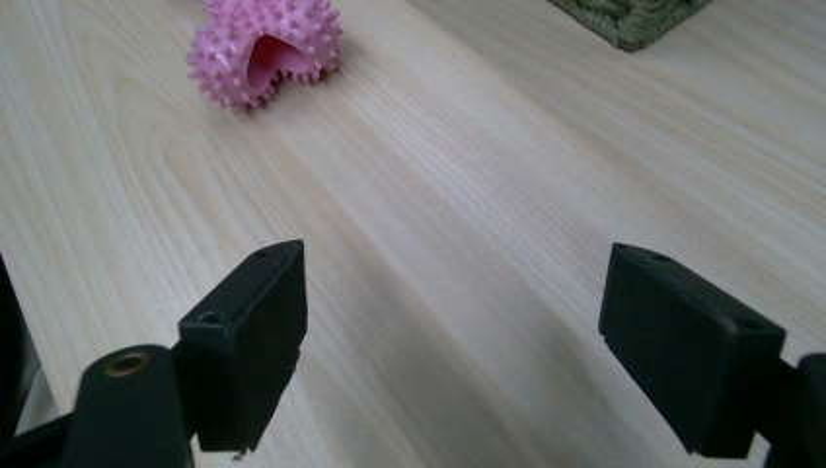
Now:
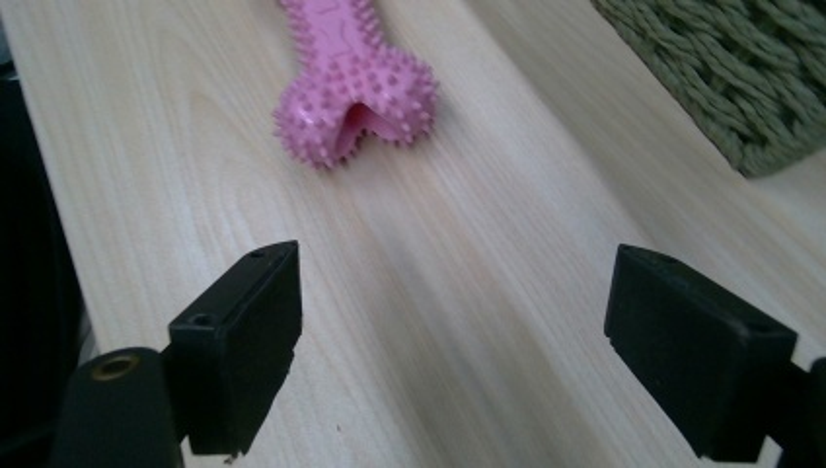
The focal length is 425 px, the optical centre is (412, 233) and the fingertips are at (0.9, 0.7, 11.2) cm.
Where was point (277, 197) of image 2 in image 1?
[203, 148]
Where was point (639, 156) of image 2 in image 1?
[532, 53]
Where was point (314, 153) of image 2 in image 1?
[228, 84]
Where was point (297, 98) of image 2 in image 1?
[205, 37]
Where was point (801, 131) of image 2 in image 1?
out of view
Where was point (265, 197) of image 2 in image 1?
[192, 150]
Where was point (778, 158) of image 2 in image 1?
[644, 17]
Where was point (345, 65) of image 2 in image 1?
[248, 4]
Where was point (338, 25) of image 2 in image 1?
out of view
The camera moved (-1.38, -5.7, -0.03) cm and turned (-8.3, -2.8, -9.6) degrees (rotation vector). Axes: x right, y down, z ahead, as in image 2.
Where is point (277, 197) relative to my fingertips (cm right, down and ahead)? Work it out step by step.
In image 1: (203, 148)
Lens distortion: small
Without the rotation = (203, 148) rotated by (8.3, 2.8, 9.6) degrees = (242, 51)
Parallax in y = 51 - 197 = -146 px
Pixels from centre = 51 - 233 = -182 px
Depth = (focal length · move down - pixels from centre · move ahead) / parallax = (425 · (-5.7) - (-182) · (-0.03)) / (-146) = (-2422.5 - 5.46) / (-146) = -2427.96 / (-146) = 16.6 cm
Right of the camera = (x - centre x) · depth / focal length = (277 - 412) · 16.6 / 425 = -5.3 cm
Down from the camera = (y - centre y) · depth / focal length = (197 - 233) · 16.6 / 425 = -1.4 cm
From the fingertips = (right, down, depth) - fingertips = (-5.3, -1.4, 16.6) - (0.9, 0.7, 11.2) = (-6.2, -2.1, 5.4) cm
If I closed now, would that point be between the fingertips? no
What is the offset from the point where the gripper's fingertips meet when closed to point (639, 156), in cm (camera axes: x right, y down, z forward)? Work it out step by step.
In image 1: (532, 53)
Lens distortion: small
Without the rotation = (532, 53) rotated by (8.3, 2.8, 9.6) degrees = (601, -1)
Parallax in y = -1 - 156 = -157 px
Pixels from centre = -1 - 233 = -234 px
Depth = (focal length · move down - pixels from centre · move ahead) / parallax = (425 · (-5.7) - (-234) · (-0.03)) / (-157) = (-2422.5 - 7.02) / (-157) = -2429.52 / (-157) = 15.5 cm
Right of the camera = (x - centre x) · depth / focal length = (639 - 412) · 15.5 / 425 = 8.3 cm
Down from the camera = (y - centre y) · depth / focal length = (156 - 233) · 15.5 / 425 = -2.8 cm
From the fingertips = (right, down, depth) - fingertips = (8.3, -2.8, 15.5) - (0.9, 0.7, 11.2) = (7.4, -3.5, 4.3) cm
If I closed now, would that point be between the fingertips? no
